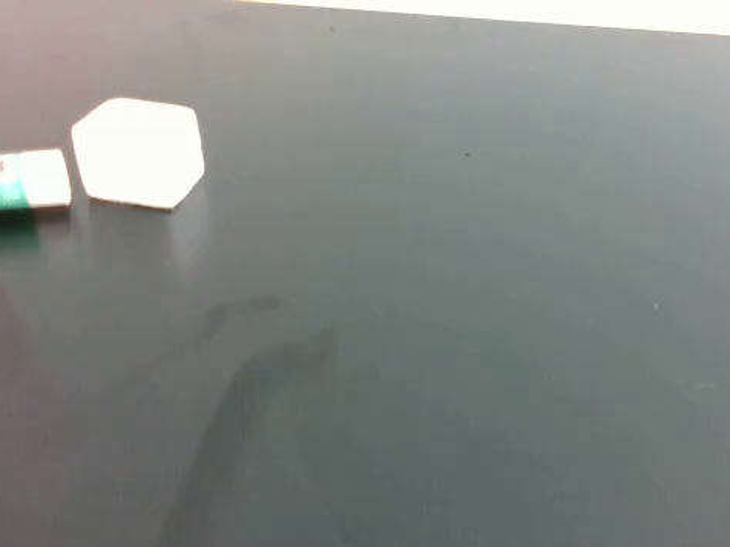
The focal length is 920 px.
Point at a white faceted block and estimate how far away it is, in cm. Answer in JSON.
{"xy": [137, 146], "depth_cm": 37.0}
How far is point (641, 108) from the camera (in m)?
0.49
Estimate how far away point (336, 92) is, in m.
0.48
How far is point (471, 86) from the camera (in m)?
0.49
